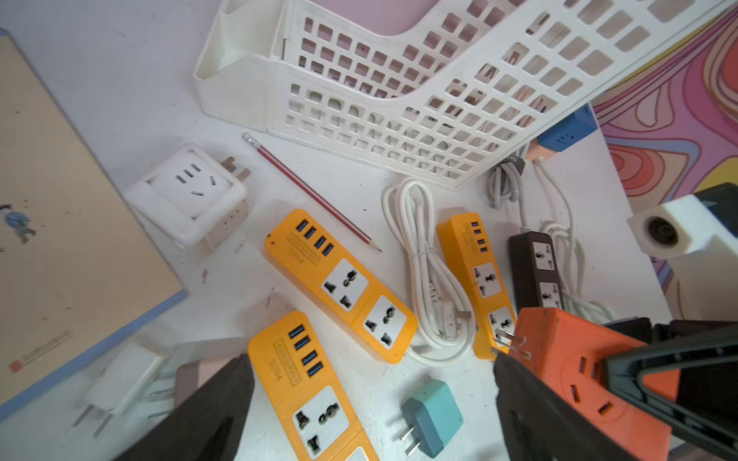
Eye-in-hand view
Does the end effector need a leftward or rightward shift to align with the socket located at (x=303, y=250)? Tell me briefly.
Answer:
Left.
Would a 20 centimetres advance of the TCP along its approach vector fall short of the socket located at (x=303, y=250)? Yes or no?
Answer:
No.
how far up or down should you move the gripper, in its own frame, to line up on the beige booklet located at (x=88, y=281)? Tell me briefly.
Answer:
Shift 3.1 centimetres down.
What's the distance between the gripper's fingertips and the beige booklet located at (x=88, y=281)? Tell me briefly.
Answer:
It measures 22.9 centimetres.
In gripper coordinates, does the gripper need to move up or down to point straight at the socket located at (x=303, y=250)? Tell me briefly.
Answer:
You'd move down.
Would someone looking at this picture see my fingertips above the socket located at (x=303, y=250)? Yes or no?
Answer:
No.
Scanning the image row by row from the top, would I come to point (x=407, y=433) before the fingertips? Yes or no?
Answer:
No.
